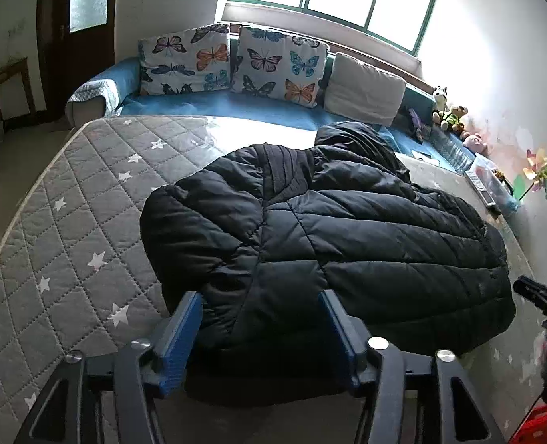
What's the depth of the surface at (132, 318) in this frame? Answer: I'd say 0.213 m.
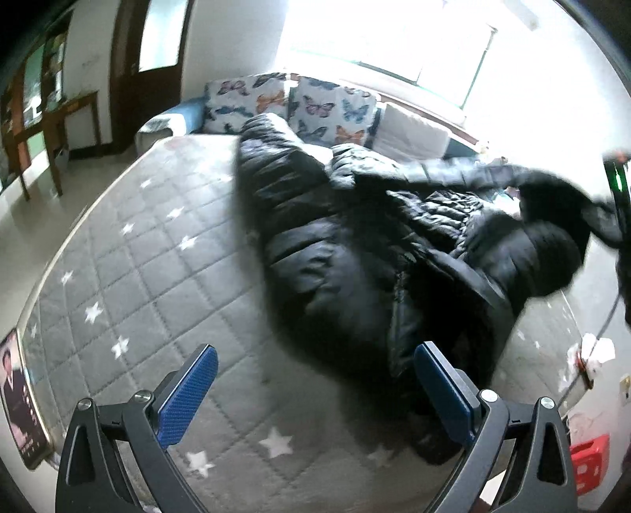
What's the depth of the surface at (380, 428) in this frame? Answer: I'd say 0.194 m.
